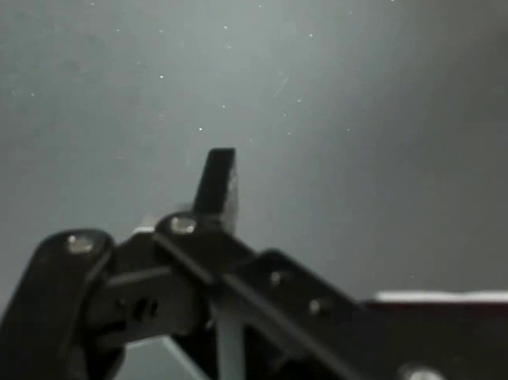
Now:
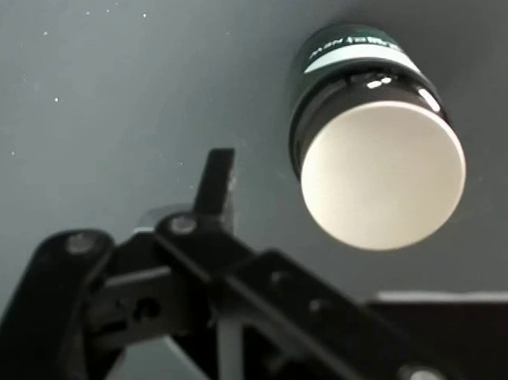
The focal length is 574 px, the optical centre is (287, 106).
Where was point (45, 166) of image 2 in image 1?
[369, 134]
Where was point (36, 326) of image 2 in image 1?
on the gripper
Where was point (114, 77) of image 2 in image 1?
[407, 66]
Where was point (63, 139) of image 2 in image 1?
[378, 114]
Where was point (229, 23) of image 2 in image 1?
[478, 12]
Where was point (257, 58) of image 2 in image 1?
[501, 30]
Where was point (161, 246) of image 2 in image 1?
on the gripper
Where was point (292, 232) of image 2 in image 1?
out of view
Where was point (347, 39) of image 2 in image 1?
out of view
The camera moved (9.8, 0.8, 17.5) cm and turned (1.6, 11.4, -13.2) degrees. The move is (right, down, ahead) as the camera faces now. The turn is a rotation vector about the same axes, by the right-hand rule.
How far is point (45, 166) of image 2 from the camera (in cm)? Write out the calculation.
Match in image 1: (369, 134)
Lens distortion: small
Without the rotation = (369, 134) rotated by (-1.6, -11.4, 13.2) degrees = (245, 155)
Disparity in x = 245 - 45 = 200 px
Pixels from centre = 245 - 287 = -42 px
Depth = (focal length * move right - pixels from centre * move ahead) / disparity = (574 * 9.8 - (-42) * 17.5) / 200 = (5625.2 - (-735)) / 200 = 6360.2 / 200 = 31.8 cm
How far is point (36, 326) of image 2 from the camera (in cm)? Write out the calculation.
Match in image 1: it moves with the camera, so can't triangulate
Depth: about 8.7 cm
